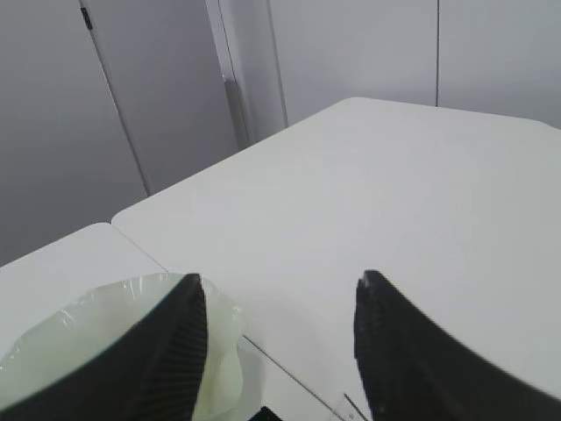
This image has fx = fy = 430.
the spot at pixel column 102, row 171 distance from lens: 1070 mm.
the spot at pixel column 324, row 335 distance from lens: 402 mm.
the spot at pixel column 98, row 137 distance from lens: 1038 mm.
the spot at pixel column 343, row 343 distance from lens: 390 mm.
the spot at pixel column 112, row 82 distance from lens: 1029 mm.
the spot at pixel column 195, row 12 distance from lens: 1166 mm.
